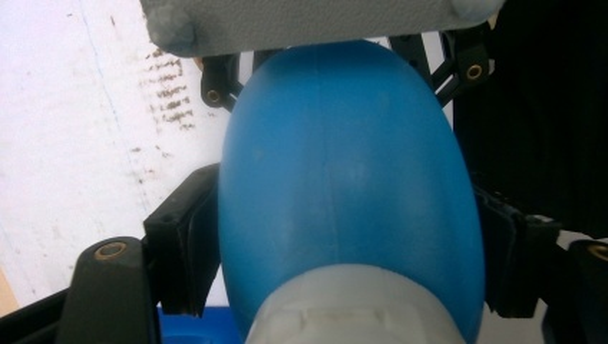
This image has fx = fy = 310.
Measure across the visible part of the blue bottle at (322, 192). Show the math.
Physical size ≈ 5.6 cm
Endpoints: (218, 192), (472, 192)
Apparent size = 472 − 218 = 254 px
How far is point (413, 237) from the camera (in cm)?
6.1
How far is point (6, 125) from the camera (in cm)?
30.5
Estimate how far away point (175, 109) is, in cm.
28.1
